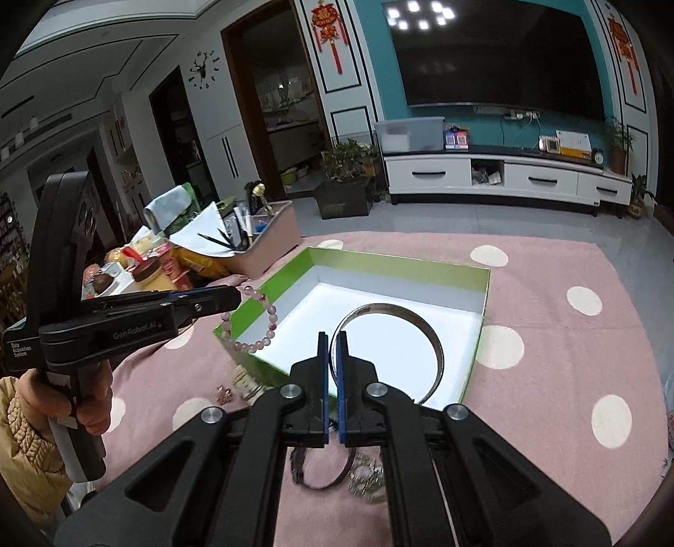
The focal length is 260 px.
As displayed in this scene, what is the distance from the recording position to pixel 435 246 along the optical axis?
464mm

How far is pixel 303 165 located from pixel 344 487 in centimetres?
379.0

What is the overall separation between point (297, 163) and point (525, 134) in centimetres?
284.4

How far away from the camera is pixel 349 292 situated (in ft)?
1.342

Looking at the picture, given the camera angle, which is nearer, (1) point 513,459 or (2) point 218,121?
(1) point 513,459

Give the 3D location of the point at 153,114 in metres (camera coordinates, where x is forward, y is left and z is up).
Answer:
(2.562, 2.634, 2.324)

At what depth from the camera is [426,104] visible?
1.516m

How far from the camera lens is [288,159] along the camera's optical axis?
3.155 metres

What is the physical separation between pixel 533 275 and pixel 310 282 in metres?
0.378

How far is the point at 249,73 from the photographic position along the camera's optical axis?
6.784 feet

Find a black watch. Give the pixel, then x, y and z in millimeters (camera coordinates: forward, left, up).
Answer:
[314,473], at (191, 18, -190)

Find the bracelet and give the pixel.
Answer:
(270, 328)

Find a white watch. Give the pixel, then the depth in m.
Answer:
[249,385], 0.229 m

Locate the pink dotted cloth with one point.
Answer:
(569, 358)

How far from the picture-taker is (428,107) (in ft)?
5.137

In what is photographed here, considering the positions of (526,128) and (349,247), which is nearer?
(349,247)

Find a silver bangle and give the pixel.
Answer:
(434, 341)

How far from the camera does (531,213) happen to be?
1349mm

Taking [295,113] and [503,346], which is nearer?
[503,346]

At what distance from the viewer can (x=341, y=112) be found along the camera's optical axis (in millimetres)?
1844

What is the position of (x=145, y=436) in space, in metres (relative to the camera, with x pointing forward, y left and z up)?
(0.231, 0.259, -0.226)

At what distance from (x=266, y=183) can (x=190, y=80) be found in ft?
5.603

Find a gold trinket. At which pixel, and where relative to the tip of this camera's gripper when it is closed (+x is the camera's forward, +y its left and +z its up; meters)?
(223, 394), offset (0.149, 0.138, -0.114)
